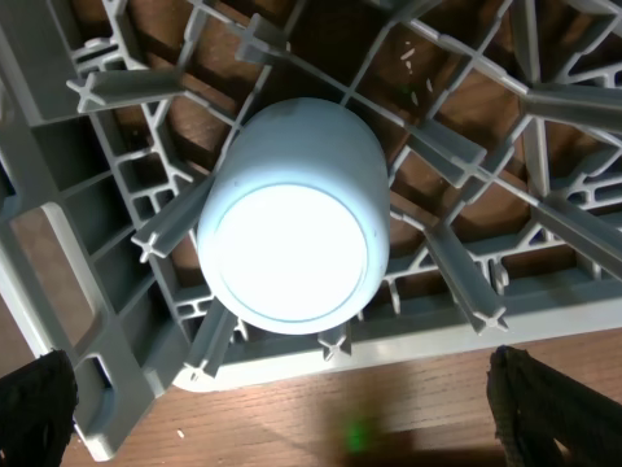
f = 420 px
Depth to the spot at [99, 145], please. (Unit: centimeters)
21.0 cm.
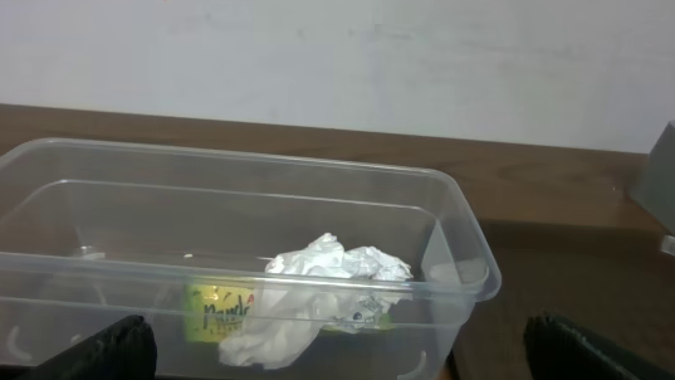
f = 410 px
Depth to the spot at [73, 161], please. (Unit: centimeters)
31.0 cm.
